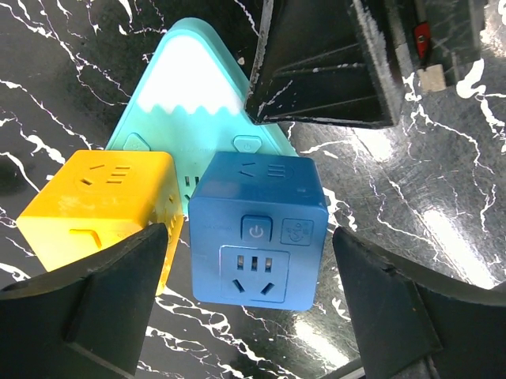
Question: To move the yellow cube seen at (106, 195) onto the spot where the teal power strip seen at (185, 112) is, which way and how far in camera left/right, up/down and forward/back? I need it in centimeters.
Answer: Right: 3.4 cm, up: 4.5 cm, forward: 2.0 cm

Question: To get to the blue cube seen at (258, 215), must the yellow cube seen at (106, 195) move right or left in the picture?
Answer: Right

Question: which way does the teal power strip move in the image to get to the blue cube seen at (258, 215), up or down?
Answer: Down

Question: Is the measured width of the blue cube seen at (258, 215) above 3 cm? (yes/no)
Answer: Yes

